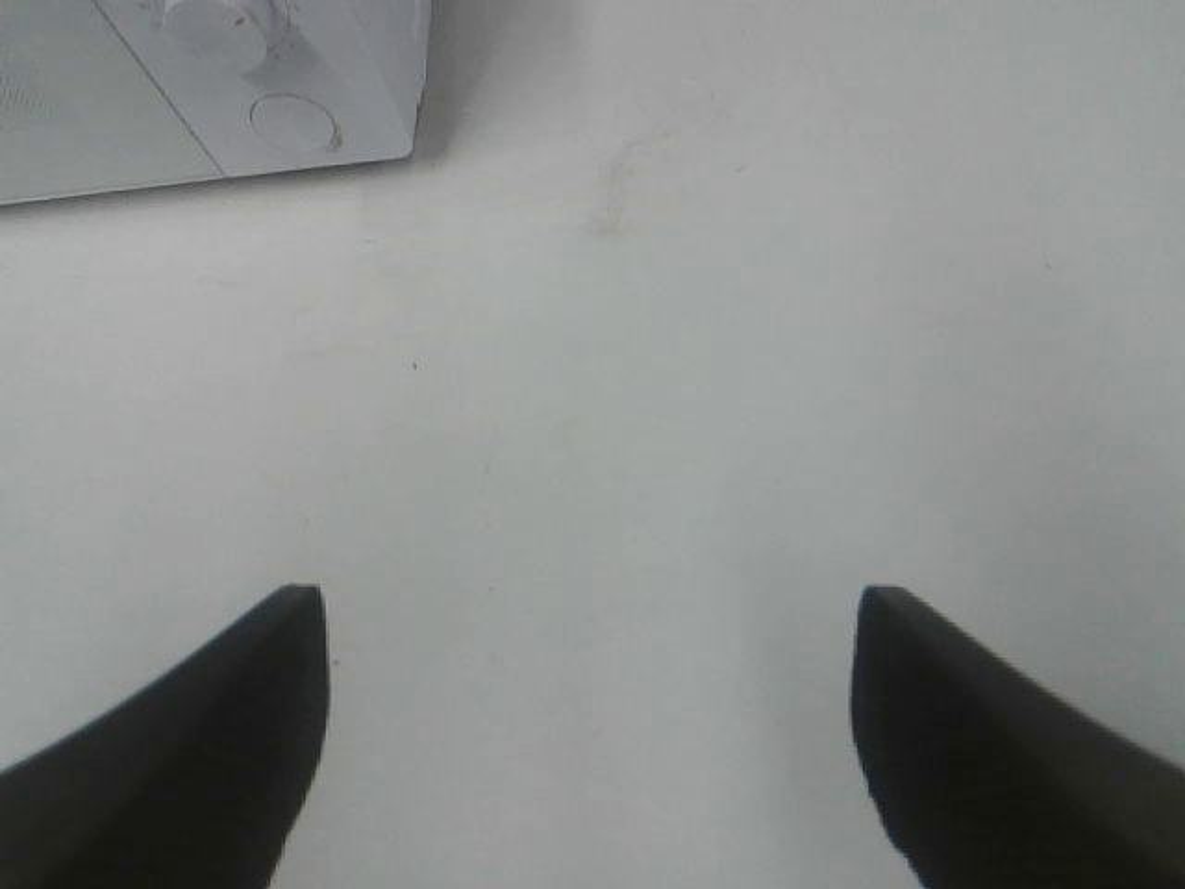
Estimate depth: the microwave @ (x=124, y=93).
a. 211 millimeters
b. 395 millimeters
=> b
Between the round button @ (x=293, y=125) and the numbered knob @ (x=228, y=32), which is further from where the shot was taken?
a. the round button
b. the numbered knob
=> a
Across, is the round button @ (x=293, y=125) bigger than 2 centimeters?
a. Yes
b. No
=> a
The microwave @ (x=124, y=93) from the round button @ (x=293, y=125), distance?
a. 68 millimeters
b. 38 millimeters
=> a
